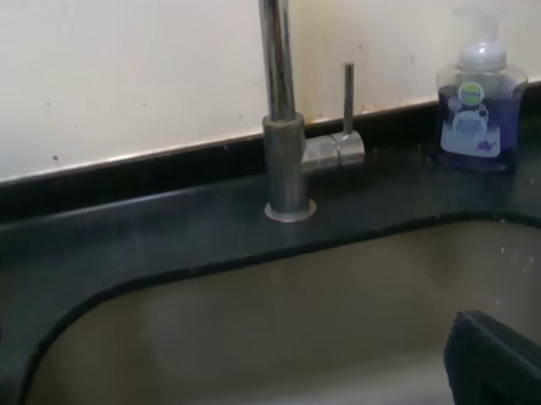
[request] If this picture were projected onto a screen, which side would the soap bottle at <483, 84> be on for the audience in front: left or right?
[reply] right
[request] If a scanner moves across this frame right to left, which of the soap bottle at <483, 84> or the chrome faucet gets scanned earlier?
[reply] the soap bottle
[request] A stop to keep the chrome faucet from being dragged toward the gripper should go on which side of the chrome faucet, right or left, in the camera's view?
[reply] left
